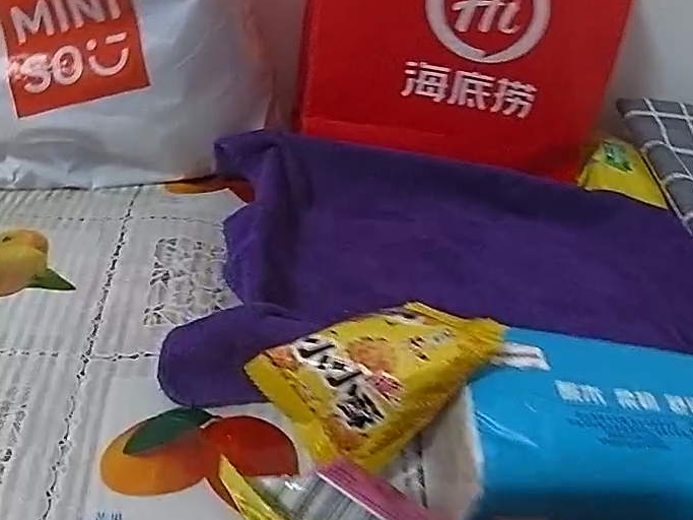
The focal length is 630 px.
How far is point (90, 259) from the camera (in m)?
0.346
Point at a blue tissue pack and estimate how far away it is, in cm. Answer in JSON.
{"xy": [602, 432], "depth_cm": 21.3}
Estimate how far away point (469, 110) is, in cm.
40.7
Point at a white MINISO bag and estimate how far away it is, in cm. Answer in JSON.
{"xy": [59, 5], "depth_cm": 31.3}
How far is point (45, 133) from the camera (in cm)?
36.2
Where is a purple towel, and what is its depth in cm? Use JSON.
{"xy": [465, 259], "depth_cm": 38.9}
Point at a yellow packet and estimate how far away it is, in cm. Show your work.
Location: (363, 371)
Edge pixels: (297, 429), (444, 314)
Apparent span = sqrt((444 - 297)^2 + (429 - 314)^2) = 187 px
Physical span: about 7.1 cm
Distance from the camera = focal length * physical span / apparent span = 630 * 7.1 / 187 = 23.9 cm
